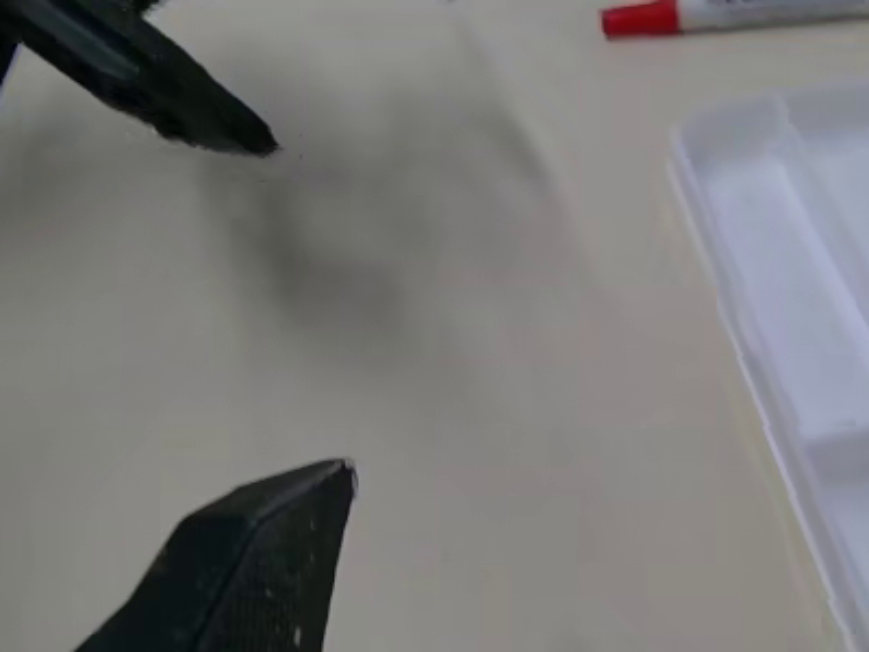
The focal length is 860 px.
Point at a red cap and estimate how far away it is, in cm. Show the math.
Position in the image: (657, 16)
Edges: (602, 19), (675, 14)
Size in the image = sqrt((675 - 602)^2 + (19 - 14)^2) = 73 px
True size ≈ 3.1 cm
Depth = focal length * true size / size in the image = 860 * 3.1 / 73 = 36.5 cm
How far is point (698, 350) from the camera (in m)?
0.249
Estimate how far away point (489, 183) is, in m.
0.309
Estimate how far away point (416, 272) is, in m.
0.283
